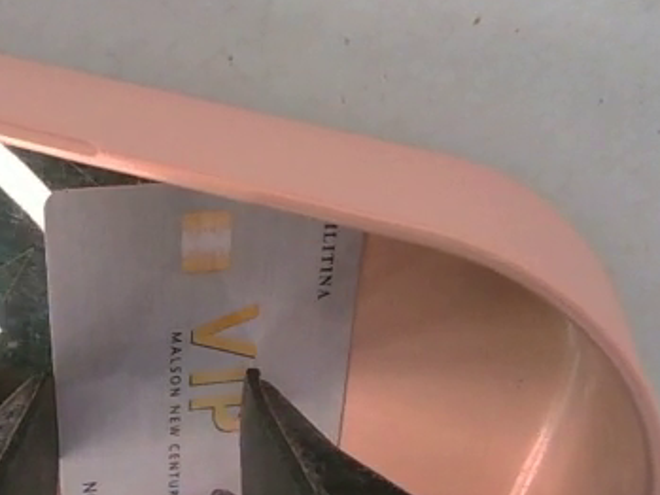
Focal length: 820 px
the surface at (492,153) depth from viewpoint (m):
0.142
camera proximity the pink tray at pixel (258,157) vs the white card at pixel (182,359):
pink tray
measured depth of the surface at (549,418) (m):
0.156
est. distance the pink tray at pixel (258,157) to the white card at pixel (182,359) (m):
0.043
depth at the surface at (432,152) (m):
0.143
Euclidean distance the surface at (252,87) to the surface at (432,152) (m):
0.032
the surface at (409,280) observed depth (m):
0.148
